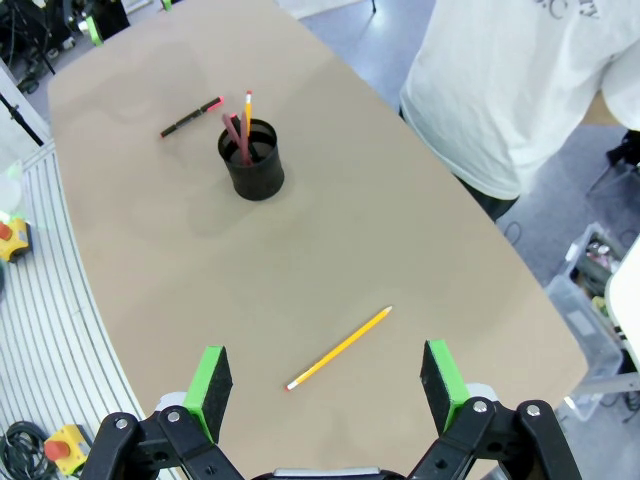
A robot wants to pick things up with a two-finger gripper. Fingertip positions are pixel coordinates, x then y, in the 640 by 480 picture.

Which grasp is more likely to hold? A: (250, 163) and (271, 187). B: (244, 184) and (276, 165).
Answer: A

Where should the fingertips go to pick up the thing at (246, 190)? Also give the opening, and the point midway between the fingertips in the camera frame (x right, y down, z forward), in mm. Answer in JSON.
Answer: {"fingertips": [[225, 180], [286, 162]], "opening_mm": 88, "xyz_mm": [-90, -109, 495]}

